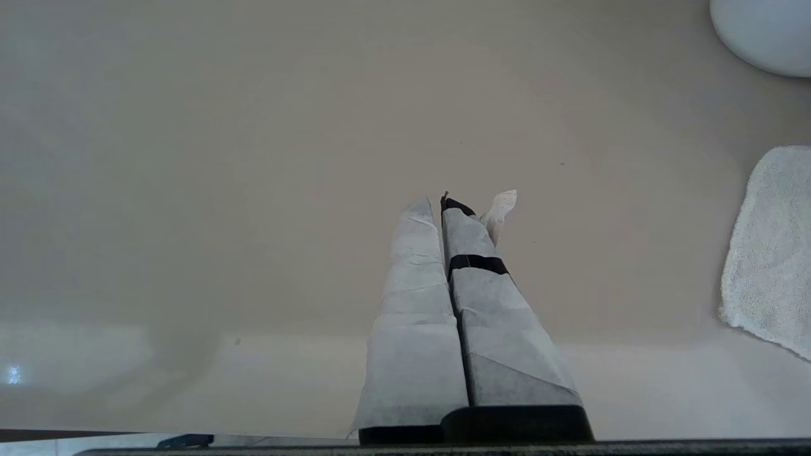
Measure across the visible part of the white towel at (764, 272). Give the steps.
Actual span ≈ 12.0 cm
Edges: (764, 155), (764, 340)
Span in the image = 340 − 155 = 185 px
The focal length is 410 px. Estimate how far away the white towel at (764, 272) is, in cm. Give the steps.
Depth = focal length × actual span ÷ span in the image = 410 × 12.0 ÷ 185 = 26.6 cm
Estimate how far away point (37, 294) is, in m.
0.240
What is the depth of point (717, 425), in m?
0.233
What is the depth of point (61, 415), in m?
0.224
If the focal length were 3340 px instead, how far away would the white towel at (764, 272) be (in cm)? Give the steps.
Depth = focal length × actual span ÷ span in the image = 3340 × 12.0 ÷ 185 = 216.6 cm
